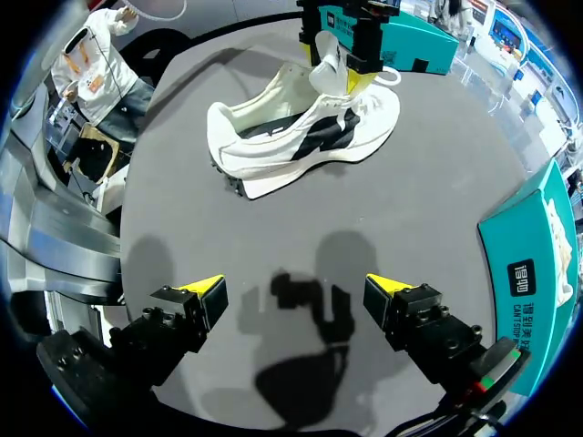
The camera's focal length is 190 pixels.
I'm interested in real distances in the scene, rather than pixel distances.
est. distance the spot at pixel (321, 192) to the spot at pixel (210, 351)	27 cm
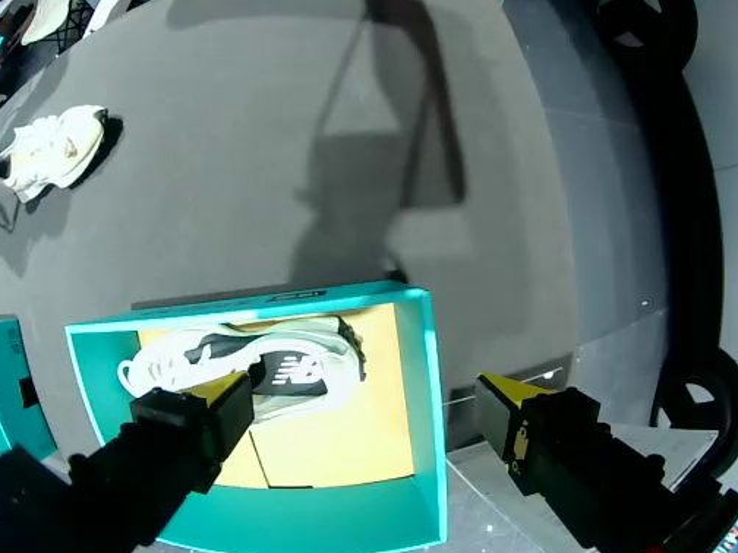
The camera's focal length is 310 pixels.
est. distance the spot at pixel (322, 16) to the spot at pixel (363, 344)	49 cm
